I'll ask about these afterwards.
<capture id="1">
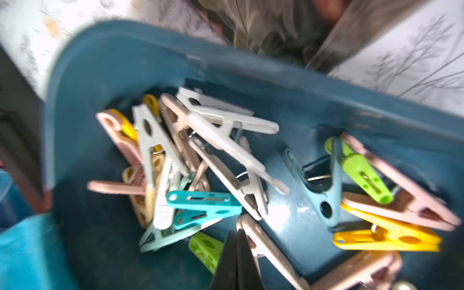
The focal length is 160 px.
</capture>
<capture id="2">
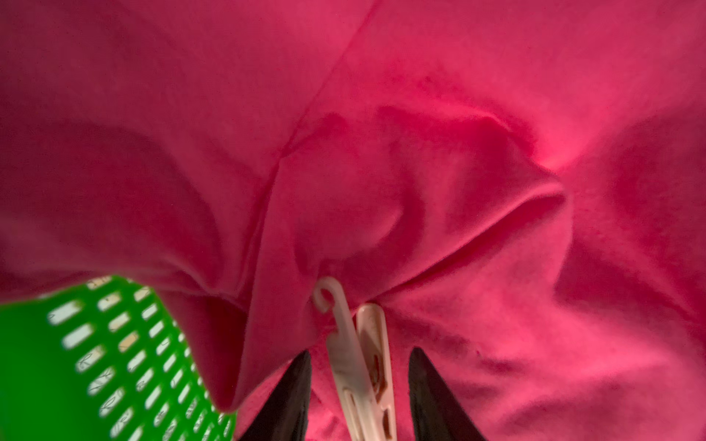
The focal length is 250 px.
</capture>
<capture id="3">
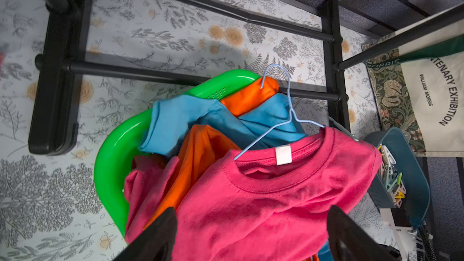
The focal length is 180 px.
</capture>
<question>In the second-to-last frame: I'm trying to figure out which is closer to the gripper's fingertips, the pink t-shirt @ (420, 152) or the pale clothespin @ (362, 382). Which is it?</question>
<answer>The pale clothespin.</answer>
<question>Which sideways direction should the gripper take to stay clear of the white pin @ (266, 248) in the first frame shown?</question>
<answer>Left.</answer>
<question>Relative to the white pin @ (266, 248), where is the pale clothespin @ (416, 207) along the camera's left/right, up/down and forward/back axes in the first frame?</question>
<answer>Right by 3.0 inches; up by 1.5 inches; back by 1.2 inches.</answer>
